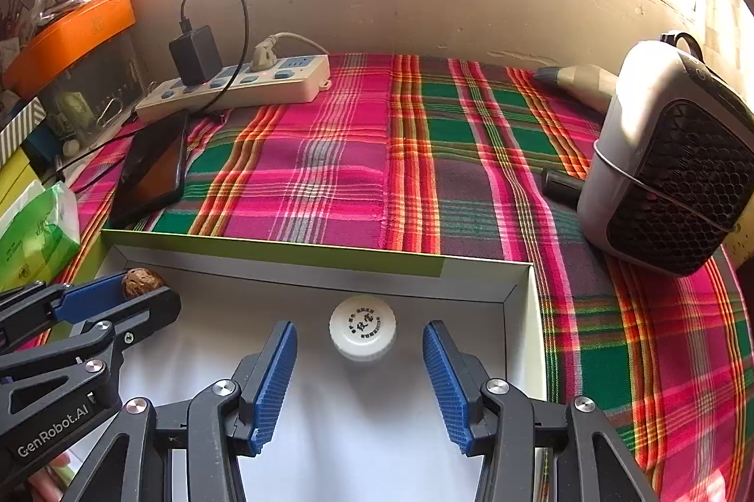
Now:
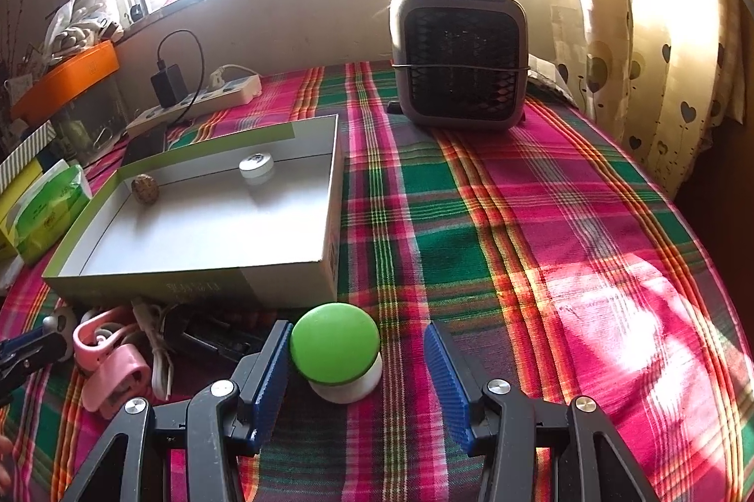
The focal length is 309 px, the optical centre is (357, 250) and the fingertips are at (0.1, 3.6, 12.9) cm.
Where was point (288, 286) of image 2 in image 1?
out of view
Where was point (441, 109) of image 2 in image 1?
[638, 249]
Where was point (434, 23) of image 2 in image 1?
[689, 131]
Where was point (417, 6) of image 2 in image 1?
[682, 92]
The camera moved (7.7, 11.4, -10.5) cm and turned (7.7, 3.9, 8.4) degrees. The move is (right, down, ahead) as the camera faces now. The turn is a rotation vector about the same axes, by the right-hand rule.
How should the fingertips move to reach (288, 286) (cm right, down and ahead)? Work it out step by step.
Same point in image 1: out of view, so can't triangulate
Depth by eye ≈ 13.6 cm
Right of the camera = (x - centre x) · depth / focal length = (288 - 357) · 13.6 / 309 = -3.0 cm
Down from the camera = (y - centre y) · depth / focal length = (286 - 250) · 13.6 / 309 = 1.6 cm
From the fingertips = (right, down, depth) - fingertips = (-3.0, 1.6, 13.6) - (0.1, 3.6, 12.9) = (-3.1, -2.0, 0.7) cm
Between the fingers? maybe
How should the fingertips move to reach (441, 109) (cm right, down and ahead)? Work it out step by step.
Same point in image 1: (638, 249)
Lens distortion: too large to triangulate
Depth by eye ≈ 23.7 cm
Right of the camera ≈ 7.2 cm
Down from the camera ≈ -12.1 cm
From the fingertips = (right, down, depth) - fingertips = (7.2, -12.1, 23.7) - (0.1, 3.6, 12.9) = (7.1, -15.7, 10.8) cm
Between the fingers? no
